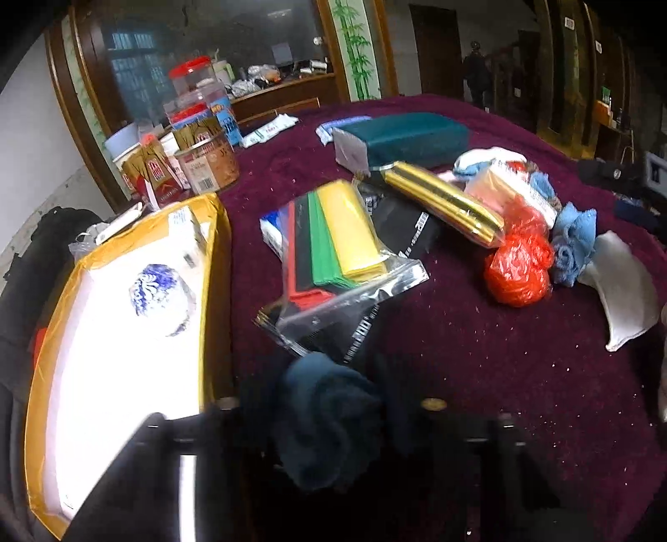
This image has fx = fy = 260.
Tell me the distance from the viewpoint to the surface at (297,119).
=> 49.2 cm
I'm checking: the surface at (366,198) further than 30 cm from the camera?
=> no
Which is closest to the camera between the surface at (512,405) and the surface at (245,102)?
=> the surface at (512,405)
Checking: how far is the surface at (118,248) from my camera right now?
=> 23.1 cm
Depth estimate for the surface at (302,221), please.
=> 14.0 cm
What is the distance between the camera and the surface at (356,206)?
=> 13.7 cm
Give an estimate of the distance between the surface at (302,221) and the surface at (356,206).
=> 3.2 cm
